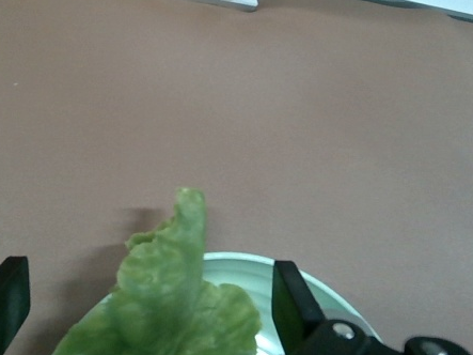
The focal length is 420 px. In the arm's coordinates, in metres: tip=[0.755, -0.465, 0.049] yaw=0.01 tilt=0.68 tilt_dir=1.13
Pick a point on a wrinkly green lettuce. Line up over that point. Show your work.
Wrinkly green lettuce: at (162, 310)
Going straight down, the gripper lands at: (148, 281)
Offset right in the image ≈ 0.007 m
Offset up in the image ≈ -0.010 m
Image right, in the arm's axes = (cos(yaw), sin(yaw)) = (cos(0.01), sin(0.01)) = (1.000, 0.010)
Image up, in the arm's axes = (-sin(yaw), cos(yaw)) = (-0.010, 1.000)
Move = offset right × image right + offset up × image up = 0.007 × (1.000, 0.010) + (-0.010) × (-0.010, 1.000) = (0.007, -0.010) m
Goal = tip + move = (0.755, -0.465) + (0.007, -0.010) = (0.762, -0.475) m
Length of the move = √(0.007² + (-0.010)²) = 0.012 m
Lined up before the move (within 0.02 m)? 0.012 < 0.02, so yes
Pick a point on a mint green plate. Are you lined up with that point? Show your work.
Mint green plate: at (244, 260)
Going straight down, the gripper lands at: (148, 281)
Offset right in the image ≈ 0.052 m
Offset up in the image ≈ 0.013 m
Image right, in the arm's axes = (cos(yaw), sin(yaw)) = (cos(0.01), sin(0.01)) = (1.000, 0.010)
Image up, in the arm's axes = (-sin(yaw), cos(yaw)) = (-0.010, 1.000)
Move = offset right × image right + offset up × image up = 0.052 × (1.000, 0.010) + 0.013 × (-0.010, 1.000) = (0.052, 0.014) m
Goal = tip + move = (0.755, -0.465) + (0.052, 0.014) = (0.807, -0.451) m
Length of the move = √(0.052² + 0.014²) = 0.054 m
Lined up (within 0.02 m)? 0.054 ≥ 0.02, so no
